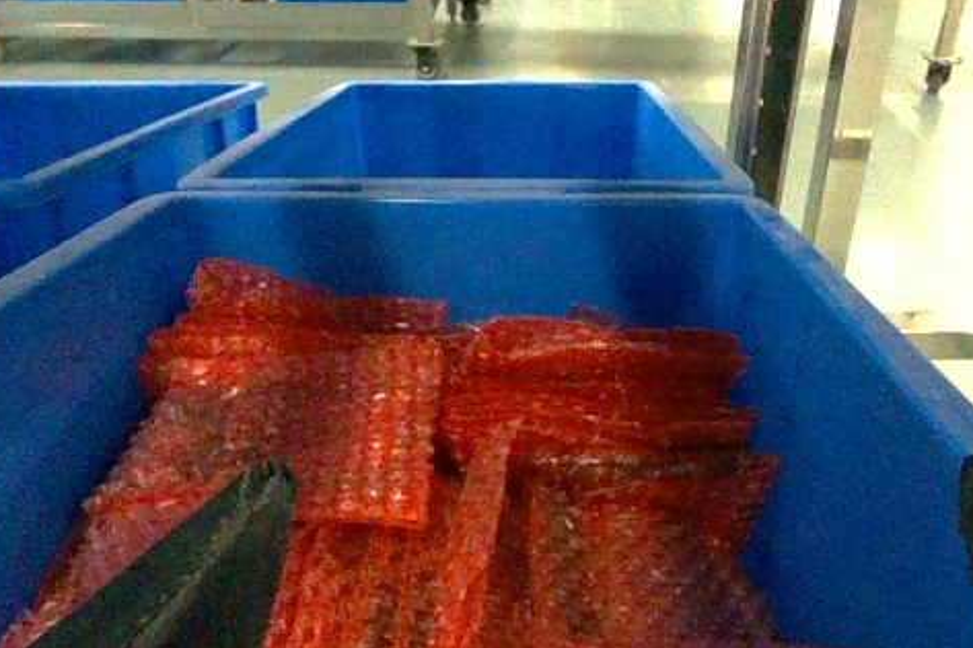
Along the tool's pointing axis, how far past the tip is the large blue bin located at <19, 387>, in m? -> 0.182 m
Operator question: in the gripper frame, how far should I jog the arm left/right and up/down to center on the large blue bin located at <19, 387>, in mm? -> left by 218 mm, down by 117 mm
